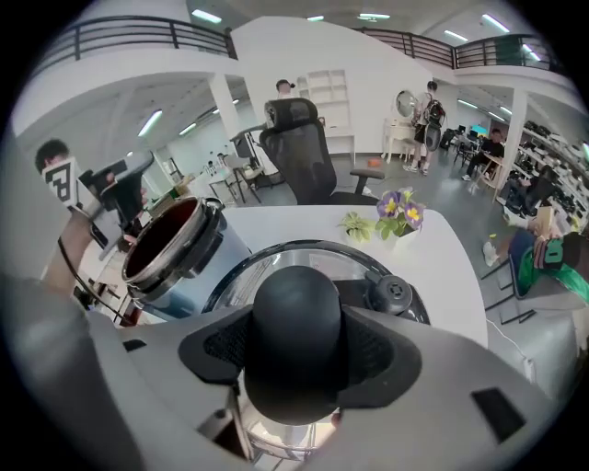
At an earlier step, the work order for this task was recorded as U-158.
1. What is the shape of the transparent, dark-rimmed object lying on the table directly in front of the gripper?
Round, like a disc.
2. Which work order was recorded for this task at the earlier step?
The recorded work order was U-158.
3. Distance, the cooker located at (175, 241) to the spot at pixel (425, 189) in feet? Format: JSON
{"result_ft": 9}
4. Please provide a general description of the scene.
The photo shows a white table in a large, bright indoor workspace, with an open metallic blue pot, a round transparent lid and a small floral decoration near the gripper. A black mesh office chair stands behind the table. Several people, shelves and further furniture are visible in the background, beneath an upper level with dark railings.
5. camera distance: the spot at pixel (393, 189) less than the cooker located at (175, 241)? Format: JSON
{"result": false}
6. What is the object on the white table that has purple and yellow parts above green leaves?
It is a small arrangement of flowers.
